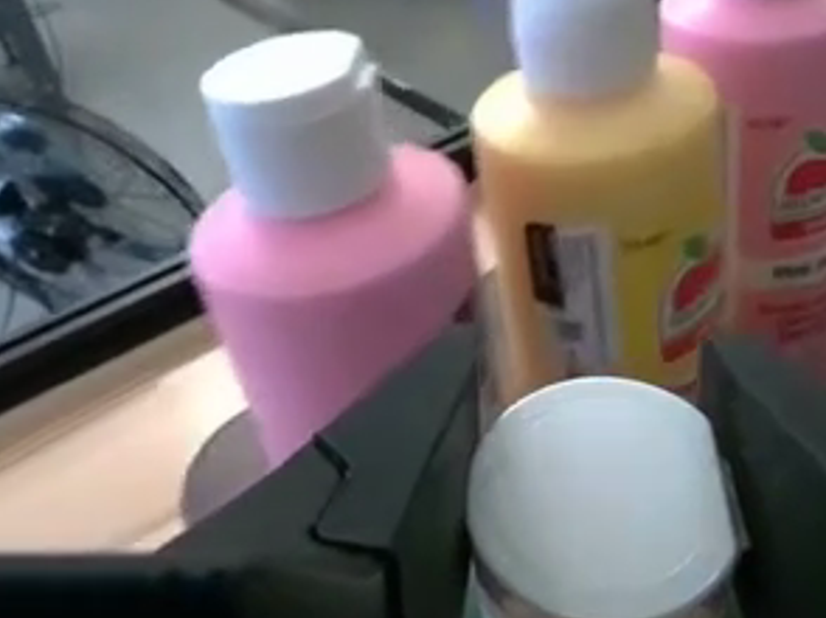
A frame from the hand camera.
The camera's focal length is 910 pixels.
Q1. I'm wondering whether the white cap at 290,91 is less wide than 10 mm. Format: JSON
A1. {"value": false}

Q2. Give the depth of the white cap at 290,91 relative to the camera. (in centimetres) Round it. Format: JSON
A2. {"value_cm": 13}

